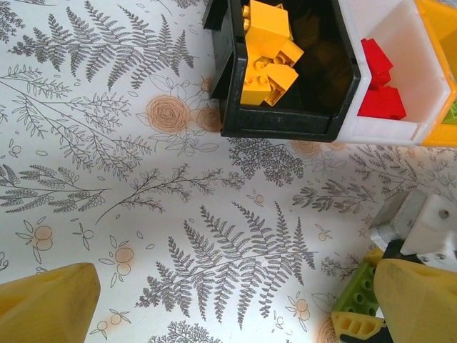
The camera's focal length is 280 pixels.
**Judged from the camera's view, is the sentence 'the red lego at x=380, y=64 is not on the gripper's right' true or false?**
False.

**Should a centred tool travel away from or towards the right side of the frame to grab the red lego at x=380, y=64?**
Towards.

